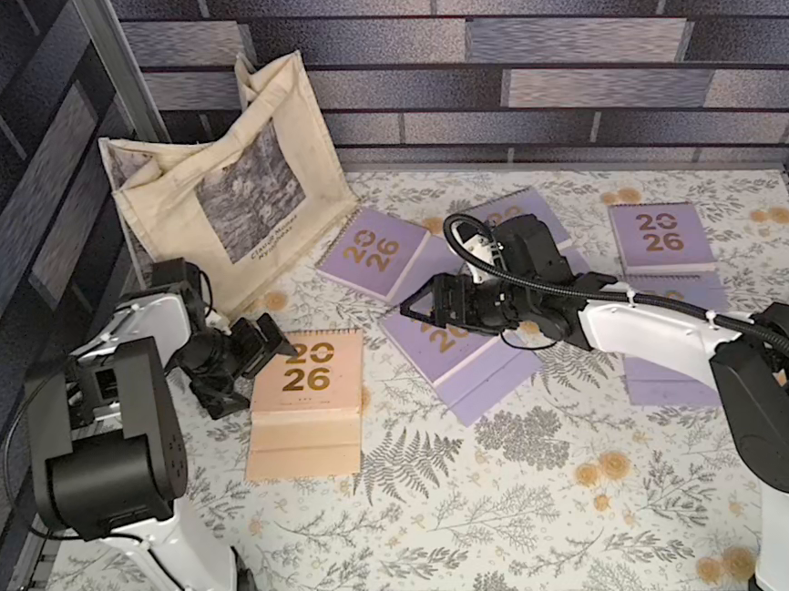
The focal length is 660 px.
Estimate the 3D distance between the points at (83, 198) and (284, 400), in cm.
43.6
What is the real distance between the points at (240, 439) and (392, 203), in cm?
47.1
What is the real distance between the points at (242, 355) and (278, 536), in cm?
23.2
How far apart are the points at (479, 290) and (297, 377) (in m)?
0.314
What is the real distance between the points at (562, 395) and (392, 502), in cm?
27.9
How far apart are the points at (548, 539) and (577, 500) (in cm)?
6.2
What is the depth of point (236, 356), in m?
0.838
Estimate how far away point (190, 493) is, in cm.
86.5
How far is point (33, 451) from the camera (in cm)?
48.0
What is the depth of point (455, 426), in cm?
92.3
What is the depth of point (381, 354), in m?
0.996
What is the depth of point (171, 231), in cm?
88.3
